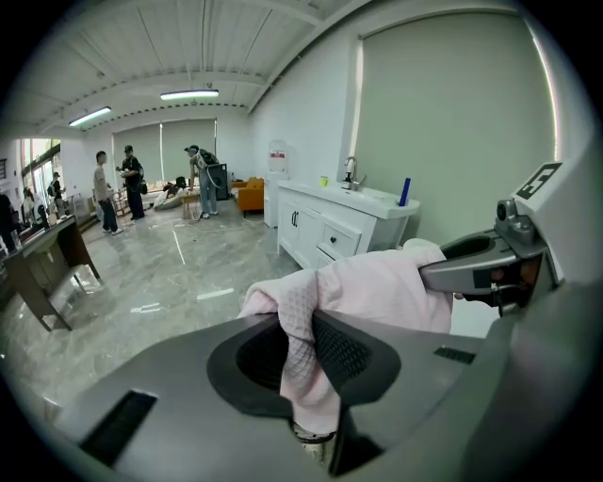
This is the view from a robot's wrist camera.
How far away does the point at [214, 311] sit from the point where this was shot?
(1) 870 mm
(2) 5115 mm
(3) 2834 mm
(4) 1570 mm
(1) 870 mm

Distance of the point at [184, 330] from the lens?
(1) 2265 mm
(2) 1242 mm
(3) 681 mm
(3) 681 mm

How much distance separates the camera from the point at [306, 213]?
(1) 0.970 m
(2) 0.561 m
(1) 0.970 m

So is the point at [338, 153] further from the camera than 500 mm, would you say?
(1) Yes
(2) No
(1) Yes

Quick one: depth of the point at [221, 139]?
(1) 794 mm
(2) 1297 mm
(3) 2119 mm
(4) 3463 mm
(4) 3463 mm

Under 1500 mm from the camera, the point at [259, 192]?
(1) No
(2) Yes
(1) No

